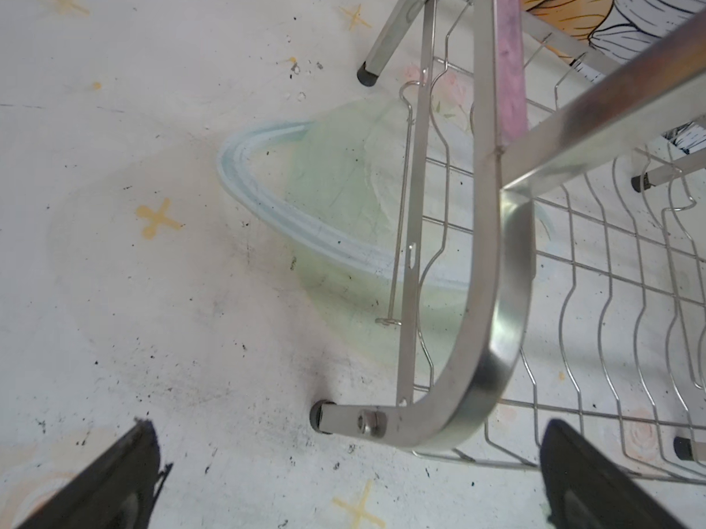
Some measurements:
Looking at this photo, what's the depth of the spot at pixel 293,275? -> 23.7 centimeters
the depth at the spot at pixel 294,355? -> 22.7 centimeters
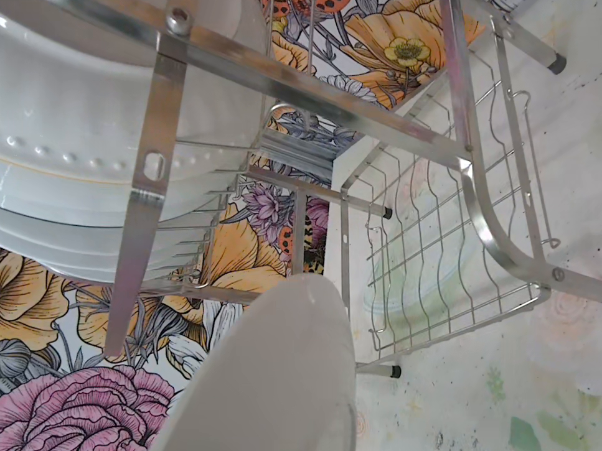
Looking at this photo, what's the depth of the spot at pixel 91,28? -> 20.9 centimeters
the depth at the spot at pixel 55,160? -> 21.6 centimeters
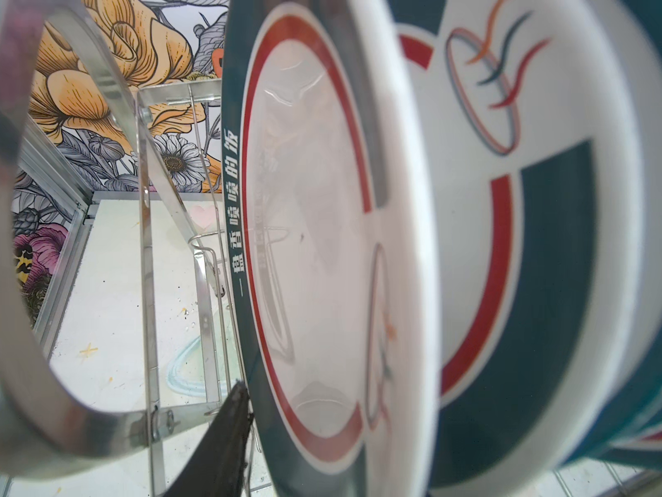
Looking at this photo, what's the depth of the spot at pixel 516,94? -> 6.6 centimeters
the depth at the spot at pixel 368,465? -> 7.4 centimeters
